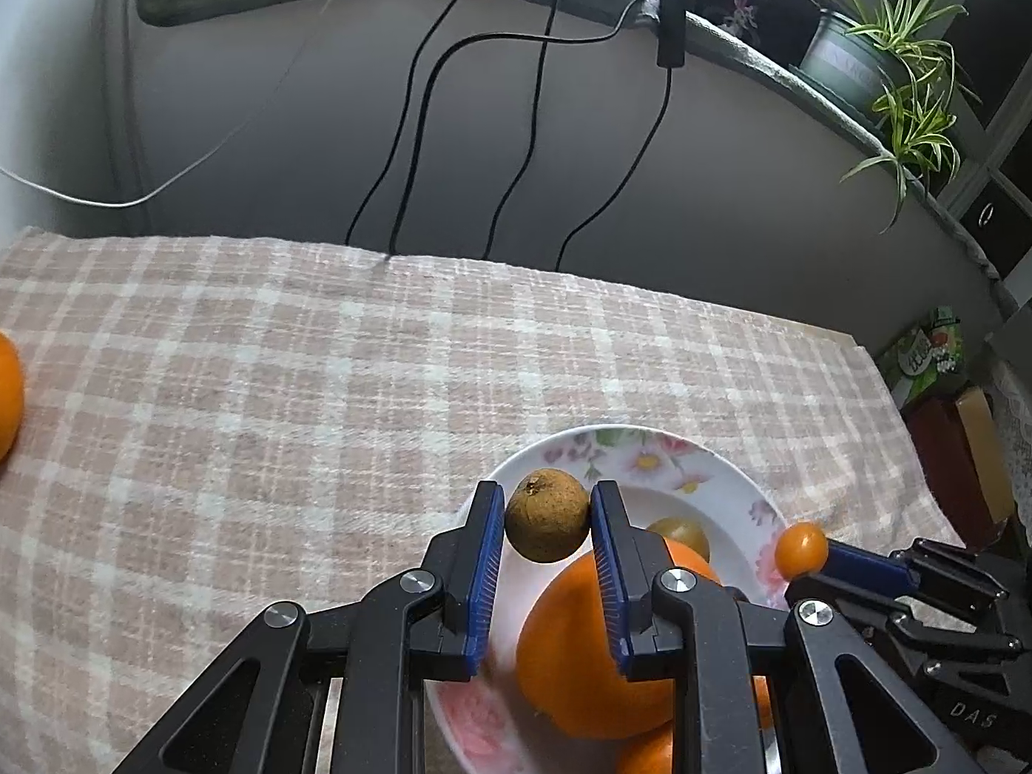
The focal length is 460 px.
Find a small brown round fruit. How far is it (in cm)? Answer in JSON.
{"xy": [547, 513], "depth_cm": 11.7}
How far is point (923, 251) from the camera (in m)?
0.50
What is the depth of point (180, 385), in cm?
16.2
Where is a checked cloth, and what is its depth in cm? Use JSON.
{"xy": [298, 368], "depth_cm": 19.4}
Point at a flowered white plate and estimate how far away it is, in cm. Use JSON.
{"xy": [733, 476], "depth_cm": 20.5}
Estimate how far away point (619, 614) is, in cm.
7.4
